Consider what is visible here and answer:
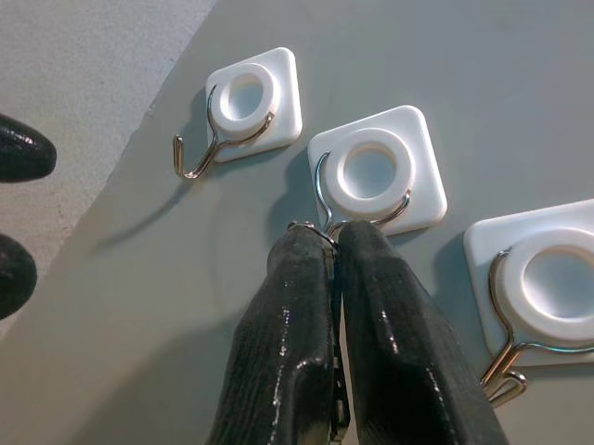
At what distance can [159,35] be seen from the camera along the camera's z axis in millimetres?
201

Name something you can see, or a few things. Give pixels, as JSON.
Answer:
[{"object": "key ring", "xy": [327, 237]}]

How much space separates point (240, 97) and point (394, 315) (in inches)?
5.05

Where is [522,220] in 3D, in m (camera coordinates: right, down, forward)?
(0.066, 0.000, 0.110)

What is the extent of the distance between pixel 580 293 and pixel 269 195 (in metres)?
0.10

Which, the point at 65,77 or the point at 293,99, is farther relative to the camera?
the point at 65,77

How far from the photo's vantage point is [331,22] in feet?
0.52

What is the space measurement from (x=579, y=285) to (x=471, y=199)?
3.7 centimetres

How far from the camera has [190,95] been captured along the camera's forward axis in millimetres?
180

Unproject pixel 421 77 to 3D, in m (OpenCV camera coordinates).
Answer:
(0.045, -0.052, 0.137)

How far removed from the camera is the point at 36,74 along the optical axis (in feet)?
0.76

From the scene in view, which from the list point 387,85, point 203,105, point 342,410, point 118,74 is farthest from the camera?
point 118,74

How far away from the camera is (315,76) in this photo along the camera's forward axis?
0.512 ft

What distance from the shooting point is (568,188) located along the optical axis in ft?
0.36

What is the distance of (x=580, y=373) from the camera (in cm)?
10.0

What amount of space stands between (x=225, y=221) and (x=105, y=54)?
0.14m

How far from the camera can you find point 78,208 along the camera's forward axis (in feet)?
0.63
